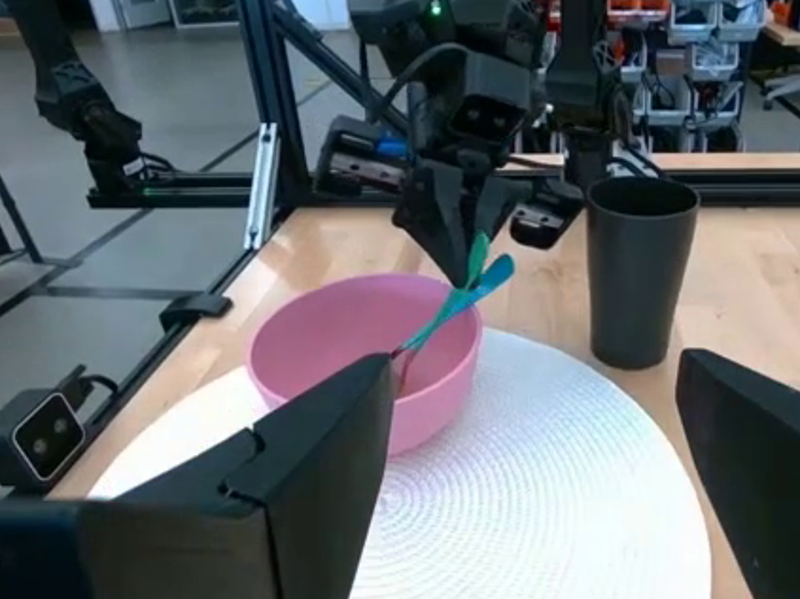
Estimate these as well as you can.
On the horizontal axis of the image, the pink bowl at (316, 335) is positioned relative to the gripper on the left.
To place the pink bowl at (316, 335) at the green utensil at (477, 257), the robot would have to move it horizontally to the right in the image.
